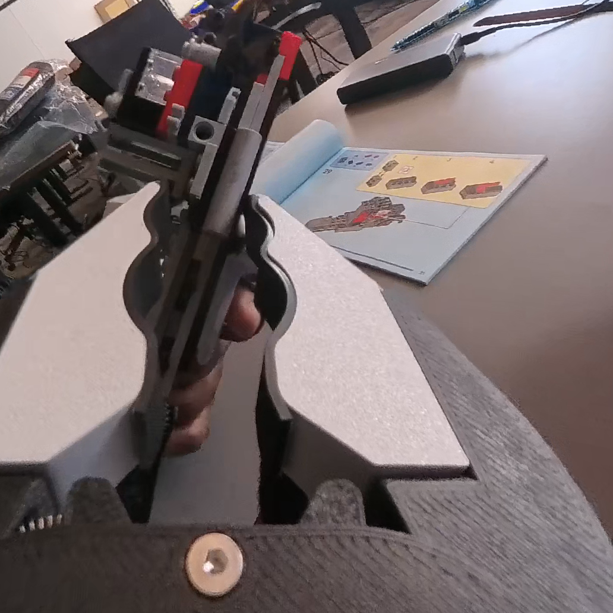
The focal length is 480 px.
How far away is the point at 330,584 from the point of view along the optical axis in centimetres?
5.6

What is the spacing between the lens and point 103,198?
3.912 meters

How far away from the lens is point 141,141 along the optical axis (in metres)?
0.134

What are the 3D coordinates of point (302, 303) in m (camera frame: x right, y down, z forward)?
(-0.002, -0.002, 0.094)

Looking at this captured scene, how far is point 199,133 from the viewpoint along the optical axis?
134mm

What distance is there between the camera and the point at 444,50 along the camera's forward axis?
0.483 m

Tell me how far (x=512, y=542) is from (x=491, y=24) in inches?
23.99

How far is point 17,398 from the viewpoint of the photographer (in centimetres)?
6.7

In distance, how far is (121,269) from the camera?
9.2cm

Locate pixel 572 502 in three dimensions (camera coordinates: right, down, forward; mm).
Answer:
(32, 23, 73)

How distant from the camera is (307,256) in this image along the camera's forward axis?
105mm

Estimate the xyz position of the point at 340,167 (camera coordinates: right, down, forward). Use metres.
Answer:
(0.027, -0.136, 0.449)

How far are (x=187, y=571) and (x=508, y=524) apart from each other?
0.130 ft

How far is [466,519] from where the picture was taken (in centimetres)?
6.9
